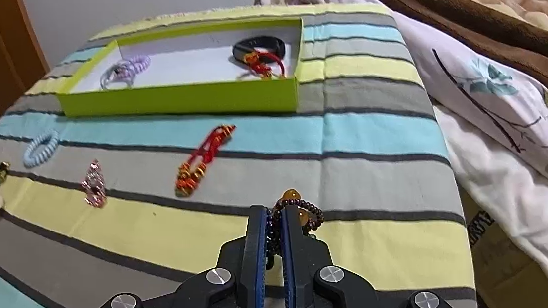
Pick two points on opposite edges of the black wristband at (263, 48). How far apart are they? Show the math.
True size: about 6.1 cm
Edge pixels: (232, 49), (285, 48)
Apparent size = sqrt((285 - 232)^2 + (49 - 48)^2) = 53 px
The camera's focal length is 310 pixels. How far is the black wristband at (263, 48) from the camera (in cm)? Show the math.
Distance from the camera = focal length * true size / apparent size = 310 * 6.1 / 53 = 35.7 cm
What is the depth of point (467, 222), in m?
0.355
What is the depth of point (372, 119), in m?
0.244
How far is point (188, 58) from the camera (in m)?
0.378
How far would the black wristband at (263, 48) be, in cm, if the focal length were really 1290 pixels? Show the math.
Distance from the camera = focal length * true size / apparent size = 1290 * 6.1 / 53 = 148.5 cm
